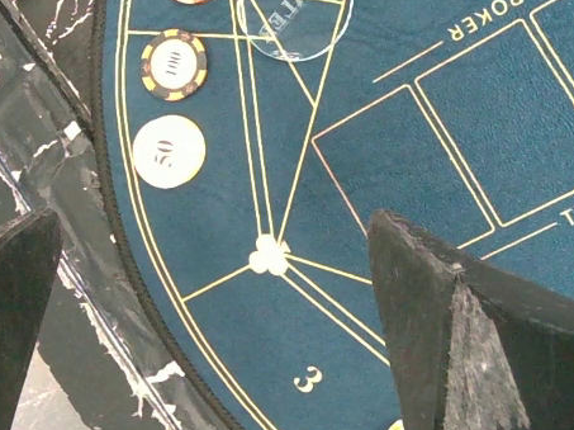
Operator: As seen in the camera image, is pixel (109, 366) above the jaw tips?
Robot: no
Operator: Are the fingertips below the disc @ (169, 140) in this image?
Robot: yes
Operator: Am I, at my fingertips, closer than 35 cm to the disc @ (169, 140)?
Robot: yes
